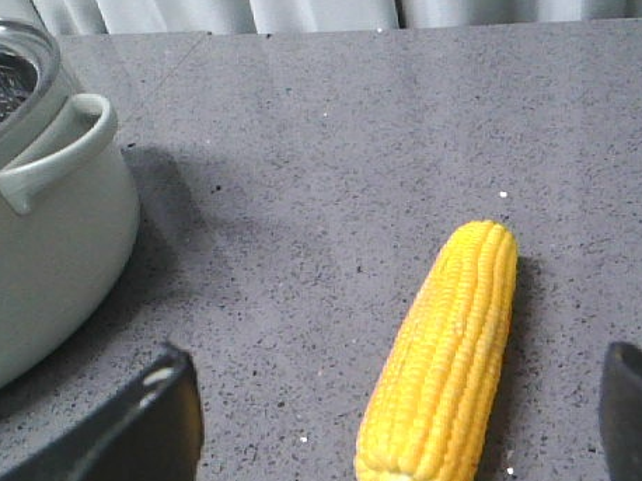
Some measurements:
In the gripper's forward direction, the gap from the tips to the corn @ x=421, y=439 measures 119 millimetres.
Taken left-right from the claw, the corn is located 11 millimetres to the right.
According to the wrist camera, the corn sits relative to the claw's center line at 107 millimetres down.
